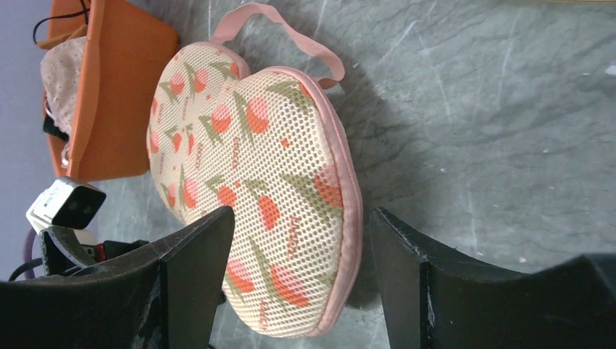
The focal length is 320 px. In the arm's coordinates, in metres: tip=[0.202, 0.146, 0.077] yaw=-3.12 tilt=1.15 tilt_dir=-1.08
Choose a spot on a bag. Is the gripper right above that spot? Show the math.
Bag: at (249, 147)
Spot straight below the gripper: (326, 211)
Gap right in the picture ≈ -0.059 m
Gap up in the picture ≈ 0.039 m
Picture right, in the arm's axes = (cos(yaw), sin(yaw)) = (cos(-3.12), sin(-3.12)) = (-1.000, -0.022)
Picture up, in the arm's axes = (-sin(yaw), cos(yaw)) = (0.022, -1.000)
Move = gap right × picture right + gap up × picture up = -0.059 × (-1.000, -0.022) + 0.039 × (0.022, -1.000) = (0.060, -0.038) m
Goal = tip + move = (0.202, 0.146) + (0.060, -0.038) = (0.262, 0.108) m
Distance to move = √(0.060² + (-0.038)²) = 0.071 m
Lined up (within 0.02 m)? 0.071 ≥ 0.02, so no
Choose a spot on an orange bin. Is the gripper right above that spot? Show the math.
Orange bin: at (131, 43)
Spot straight below the gripper: (326, 211)
Gap right in the picture ≈ -0.293 m
Gap up in the picture ≈ 0.190 m
Picture right, in the arm's axes = (cos(yaw), sin(yaw)) = (cos(-3.12), sin(-3.12)) = (-1.000, -0.022)
Picture up, in the arm's axes = (-sin(yaw), cos(yaw)) = (0.022, -1.000)
Move = gap right × picture right + gap up × picture up = -0.293 × (-1.000, -0.022) + 0.190 × (0.022, -1.000) = (0.297, -0.184) m
Goal = tip + move = (0.202, 0.146) + (0.297, -0.184) = (0.499, -0.038) m
Distance to move = √(0.297² + (-0.184)²) = 0.349 m
Lined up (within 0.02 m)? 0.349 ≥ 0.02, so no
